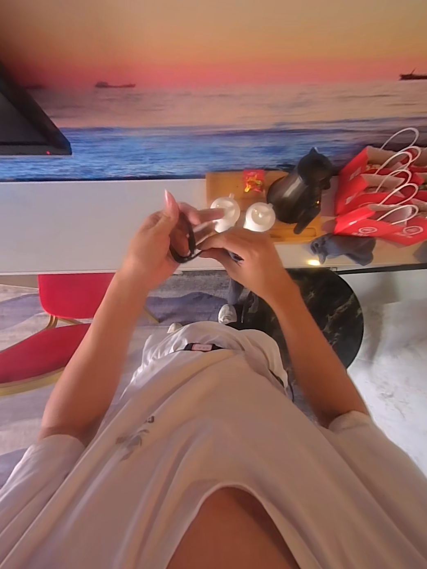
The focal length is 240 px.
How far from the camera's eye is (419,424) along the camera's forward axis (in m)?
0.796

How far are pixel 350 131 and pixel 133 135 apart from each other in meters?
0.556

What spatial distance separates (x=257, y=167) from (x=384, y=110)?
33.2cm

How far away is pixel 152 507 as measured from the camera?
0.193 meters

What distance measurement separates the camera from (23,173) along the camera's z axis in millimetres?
760

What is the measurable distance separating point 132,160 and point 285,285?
61.6 cm

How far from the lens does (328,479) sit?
237mm

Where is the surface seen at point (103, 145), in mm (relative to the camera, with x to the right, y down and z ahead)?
(-291, -368, 644)

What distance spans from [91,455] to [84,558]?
8.9 cm

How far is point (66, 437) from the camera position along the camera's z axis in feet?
1.004

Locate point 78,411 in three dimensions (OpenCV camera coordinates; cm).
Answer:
(-17.6, 16.5, 31.9)

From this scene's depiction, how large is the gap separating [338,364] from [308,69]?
562 mm

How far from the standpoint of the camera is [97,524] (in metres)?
0.182

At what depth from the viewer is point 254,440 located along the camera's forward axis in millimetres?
263

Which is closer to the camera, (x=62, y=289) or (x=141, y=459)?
(x=141, y=459)

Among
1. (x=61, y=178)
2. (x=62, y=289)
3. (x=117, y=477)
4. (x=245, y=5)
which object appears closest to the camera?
(x=117, y=477)

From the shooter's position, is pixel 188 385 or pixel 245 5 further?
pixel 245 5

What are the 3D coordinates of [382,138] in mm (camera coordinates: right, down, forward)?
(458, -396, 659)

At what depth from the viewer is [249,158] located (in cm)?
72.7

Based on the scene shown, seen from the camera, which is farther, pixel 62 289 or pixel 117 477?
pixel 62 289

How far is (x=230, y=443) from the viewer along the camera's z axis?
25.3cm

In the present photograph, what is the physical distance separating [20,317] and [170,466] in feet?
5.132

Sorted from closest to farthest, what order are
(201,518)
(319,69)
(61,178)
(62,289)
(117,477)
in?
(201,518) < (117,477) < (319,69) < (61,178) < (62,289)
